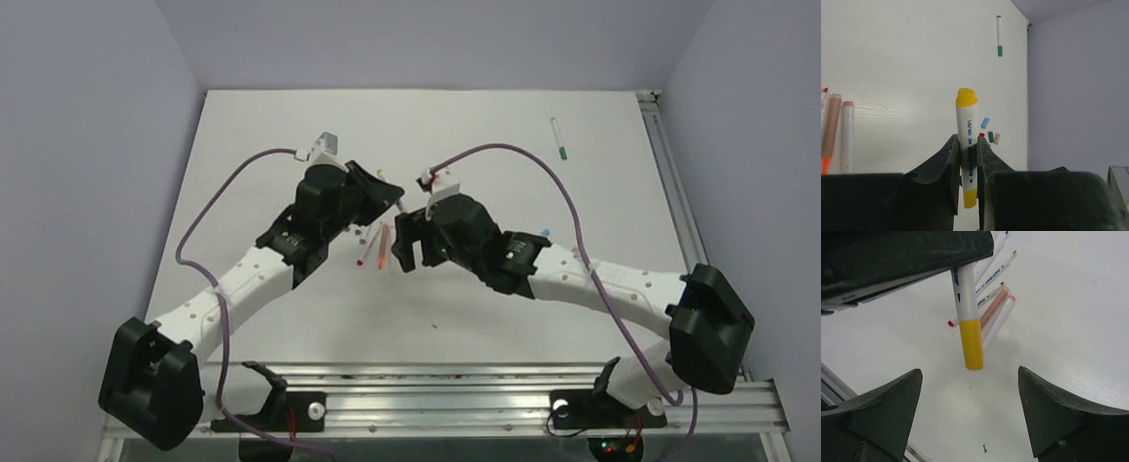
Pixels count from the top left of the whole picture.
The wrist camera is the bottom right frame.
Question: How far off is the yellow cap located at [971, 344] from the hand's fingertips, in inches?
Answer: 1.7

